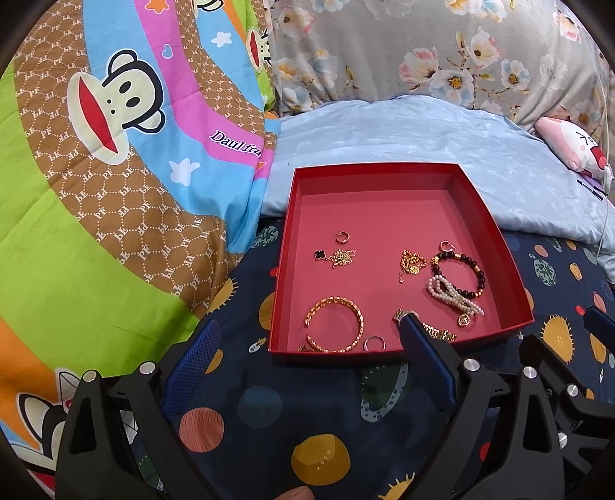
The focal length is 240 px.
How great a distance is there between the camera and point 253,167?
0.390 meters

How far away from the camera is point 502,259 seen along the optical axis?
193 millimetres

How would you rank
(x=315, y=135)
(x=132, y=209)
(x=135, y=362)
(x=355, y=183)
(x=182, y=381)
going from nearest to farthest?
(x=182, y=381) < (x=135, y=362) < (x=132, y=209) < (x=355, y=183) < (x=315, y=135)

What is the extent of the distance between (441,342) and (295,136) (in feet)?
2.069

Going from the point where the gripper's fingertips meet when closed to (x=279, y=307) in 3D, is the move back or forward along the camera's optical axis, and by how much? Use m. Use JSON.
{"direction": "forward", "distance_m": 0.069}

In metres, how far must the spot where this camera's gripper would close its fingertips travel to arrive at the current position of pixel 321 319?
0.102

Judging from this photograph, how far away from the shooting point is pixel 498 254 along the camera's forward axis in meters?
0.202

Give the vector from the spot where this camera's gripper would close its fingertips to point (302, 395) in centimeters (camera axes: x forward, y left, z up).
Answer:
(4.5, 0.4, -9.0)

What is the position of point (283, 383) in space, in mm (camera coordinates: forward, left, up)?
(186, 22, -118)

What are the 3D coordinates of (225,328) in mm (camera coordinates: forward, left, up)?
(236, 89, -85)

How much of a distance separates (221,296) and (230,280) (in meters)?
0.027

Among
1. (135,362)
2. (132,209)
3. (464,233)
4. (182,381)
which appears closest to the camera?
(182,381)

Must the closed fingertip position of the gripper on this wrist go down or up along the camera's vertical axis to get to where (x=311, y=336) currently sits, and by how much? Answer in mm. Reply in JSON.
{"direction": "down", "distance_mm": 48}

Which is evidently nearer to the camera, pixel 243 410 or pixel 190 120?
pixel 243 410

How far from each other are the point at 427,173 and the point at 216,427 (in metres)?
0.393

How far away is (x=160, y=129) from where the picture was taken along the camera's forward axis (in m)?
0.304

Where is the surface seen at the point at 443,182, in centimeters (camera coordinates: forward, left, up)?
(30.3, -20.3, 10.1)

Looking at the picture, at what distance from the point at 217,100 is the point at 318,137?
276mm

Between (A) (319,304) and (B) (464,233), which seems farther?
(B) (464,233)

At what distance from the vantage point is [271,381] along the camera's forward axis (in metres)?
0.188

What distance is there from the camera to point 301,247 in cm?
28.7

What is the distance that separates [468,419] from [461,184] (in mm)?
325

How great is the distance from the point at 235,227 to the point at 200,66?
1.449 feet

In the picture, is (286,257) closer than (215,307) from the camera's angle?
Yes

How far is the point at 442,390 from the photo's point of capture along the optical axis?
63 mm

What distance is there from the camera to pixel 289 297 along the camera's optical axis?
9.29 inches

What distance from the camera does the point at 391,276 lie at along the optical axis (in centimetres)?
24.3
